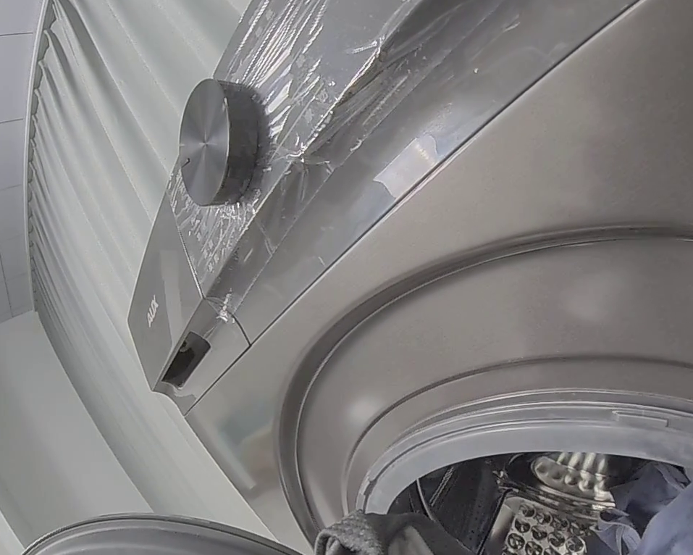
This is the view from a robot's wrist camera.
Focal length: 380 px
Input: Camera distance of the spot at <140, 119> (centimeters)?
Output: It's about 112.0 centimeters away.
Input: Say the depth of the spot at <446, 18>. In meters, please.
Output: Looks like 0.098 meters.
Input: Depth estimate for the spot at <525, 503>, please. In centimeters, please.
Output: 46.0 centimeters or so.
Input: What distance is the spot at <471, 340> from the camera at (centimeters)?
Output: Roughly 14.7 centimeters.
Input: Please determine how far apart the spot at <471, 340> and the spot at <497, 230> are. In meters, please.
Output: The distance is about 0.052 meters.
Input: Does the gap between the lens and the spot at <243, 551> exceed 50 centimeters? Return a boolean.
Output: false
